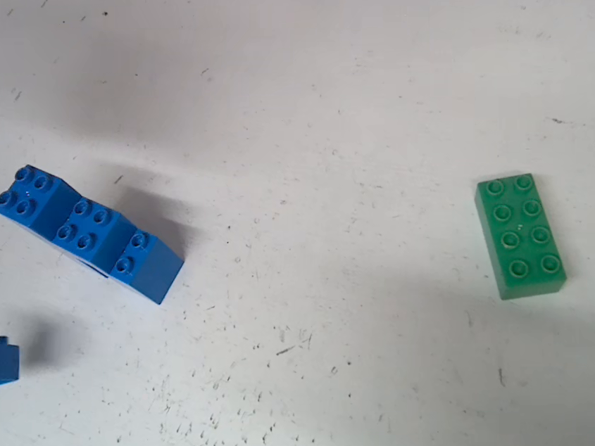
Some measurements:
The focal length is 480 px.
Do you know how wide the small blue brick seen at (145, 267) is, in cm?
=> 3.8 cm
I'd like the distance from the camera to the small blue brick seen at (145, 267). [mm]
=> 292 mm
